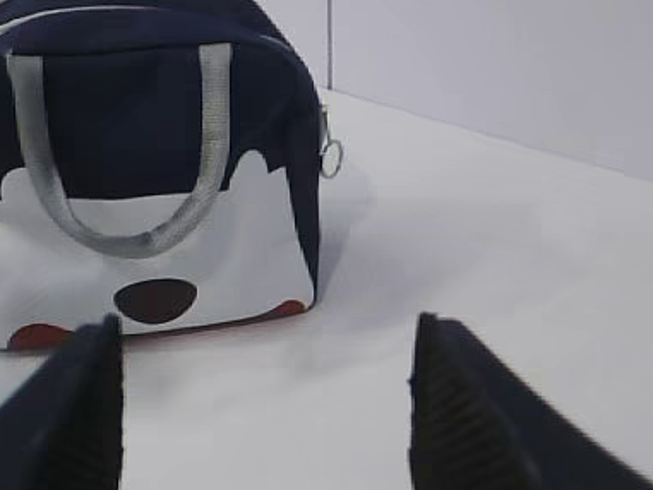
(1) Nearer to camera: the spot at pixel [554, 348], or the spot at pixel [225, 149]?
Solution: The spot at pixel [225, 149] is nearer.
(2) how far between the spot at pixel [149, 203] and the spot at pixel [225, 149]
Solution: Somewhere around 5.8 cm.
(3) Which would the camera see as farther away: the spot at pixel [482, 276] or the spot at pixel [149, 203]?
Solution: The spot at pixel [482, 276] lies farther out.
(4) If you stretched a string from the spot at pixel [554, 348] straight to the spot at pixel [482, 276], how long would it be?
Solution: About 9.0 cm, straight-line.
